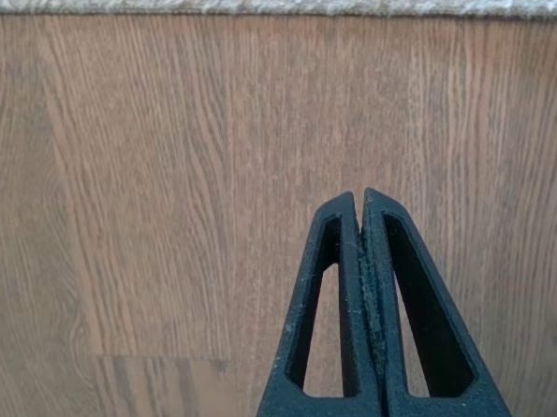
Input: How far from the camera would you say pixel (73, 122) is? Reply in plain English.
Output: Somewhere near 451 millimetres.
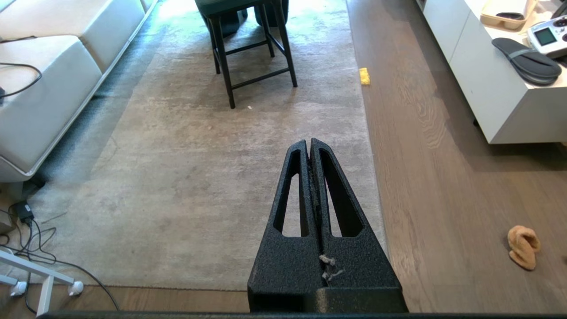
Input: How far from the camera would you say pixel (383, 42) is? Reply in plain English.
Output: Somewhere near 1948 millimetres.
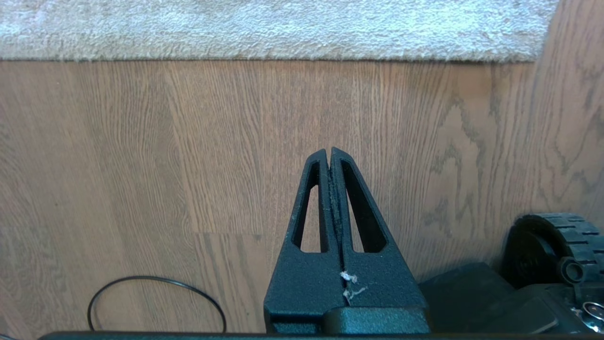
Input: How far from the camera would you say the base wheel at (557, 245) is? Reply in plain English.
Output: Somewhere near 406 millimetres.
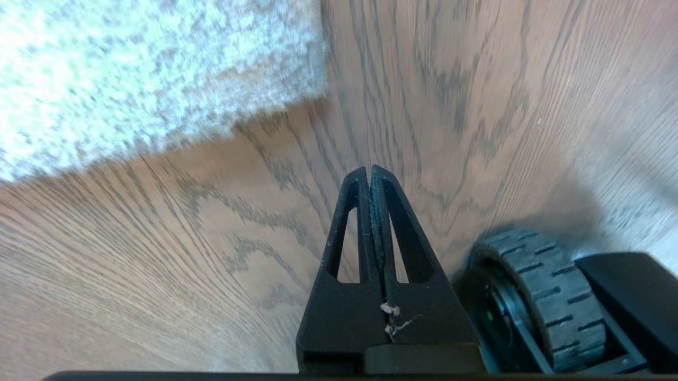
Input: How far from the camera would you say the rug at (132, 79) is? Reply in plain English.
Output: Somewhere near 138 millimetres.
